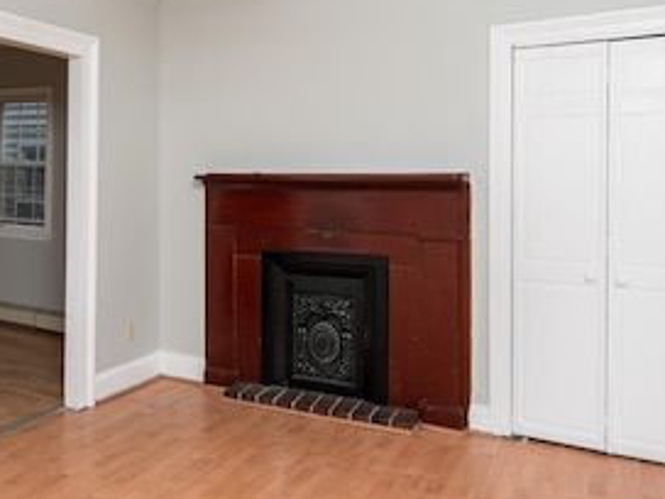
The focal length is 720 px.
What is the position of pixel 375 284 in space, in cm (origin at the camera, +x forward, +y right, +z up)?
(404, 20, -18)

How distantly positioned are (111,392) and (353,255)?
63.7 inches

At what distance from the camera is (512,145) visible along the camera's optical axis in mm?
3810

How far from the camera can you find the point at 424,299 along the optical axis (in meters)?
3.94

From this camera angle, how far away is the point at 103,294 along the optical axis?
4.04 meters

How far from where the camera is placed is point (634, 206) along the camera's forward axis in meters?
3.67

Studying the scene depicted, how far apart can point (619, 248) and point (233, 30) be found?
7.81 ft

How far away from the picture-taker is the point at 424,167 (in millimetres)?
3989

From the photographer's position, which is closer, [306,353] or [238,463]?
[238,463]

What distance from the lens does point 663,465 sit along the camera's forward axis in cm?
370

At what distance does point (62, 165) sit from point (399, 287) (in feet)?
11.3

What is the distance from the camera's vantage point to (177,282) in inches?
179

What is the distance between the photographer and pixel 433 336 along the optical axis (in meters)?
3.95

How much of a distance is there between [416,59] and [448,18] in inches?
10.1

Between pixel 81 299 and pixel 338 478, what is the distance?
5.55 feet

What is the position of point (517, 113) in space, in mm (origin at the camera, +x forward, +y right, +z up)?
(3801, 874, 686)

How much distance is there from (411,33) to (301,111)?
2.42 ft

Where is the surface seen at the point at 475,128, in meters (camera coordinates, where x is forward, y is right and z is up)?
(3.88, 0.69, 0.63)

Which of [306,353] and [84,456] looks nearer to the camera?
[84,456]

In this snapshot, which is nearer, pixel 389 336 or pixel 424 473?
pixel 424 473

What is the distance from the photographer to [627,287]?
3.71 metres
